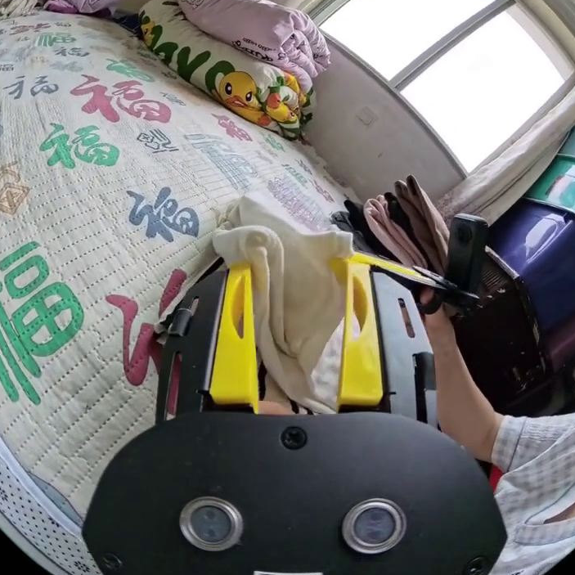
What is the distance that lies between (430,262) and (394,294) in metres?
0.511

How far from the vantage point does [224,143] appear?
411 mm

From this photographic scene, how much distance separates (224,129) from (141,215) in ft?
1.331

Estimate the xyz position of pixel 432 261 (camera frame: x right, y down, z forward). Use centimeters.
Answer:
(35.3, -5.6, 49.1)

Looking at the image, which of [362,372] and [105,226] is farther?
[105,226]

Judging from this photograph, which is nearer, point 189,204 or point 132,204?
point 132,204

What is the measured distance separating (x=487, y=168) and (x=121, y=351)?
136.0 cm

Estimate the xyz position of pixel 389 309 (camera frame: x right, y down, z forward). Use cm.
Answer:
(4.1, 1.0, 8.8)

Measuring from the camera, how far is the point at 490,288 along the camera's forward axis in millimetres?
563

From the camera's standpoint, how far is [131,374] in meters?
0.135

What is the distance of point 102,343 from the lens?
5.12 inches

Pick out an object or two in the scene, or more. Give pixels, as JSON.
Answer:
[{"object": "big bed", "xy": [51, 185]}, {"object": "cloth", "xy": [289, 283]}, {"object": "window", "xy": [452, 55]}]

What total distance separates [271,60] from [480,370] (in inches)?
50.53

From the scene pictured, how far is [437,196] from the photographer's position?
944 millimetres

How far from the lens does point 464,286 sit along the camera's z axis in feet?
0.712

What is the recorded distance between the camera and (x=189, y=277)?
8.26 inches

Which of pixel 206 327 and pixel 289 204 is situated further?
pixel 289 204

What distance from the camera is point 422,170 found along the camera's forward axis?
3.025ft
